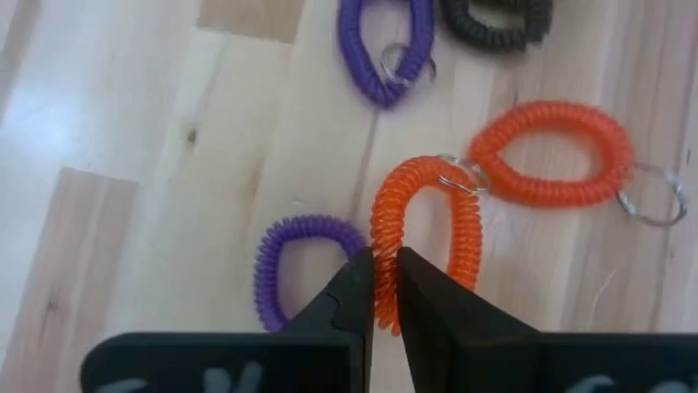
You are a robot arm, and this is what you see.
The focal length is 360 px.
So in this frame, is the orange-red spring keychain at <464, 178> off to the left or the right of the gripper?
right
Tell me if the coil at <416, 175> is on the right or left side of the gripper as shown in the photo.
right
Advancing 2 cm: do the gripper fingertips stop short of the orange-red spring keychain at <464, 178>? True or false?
true
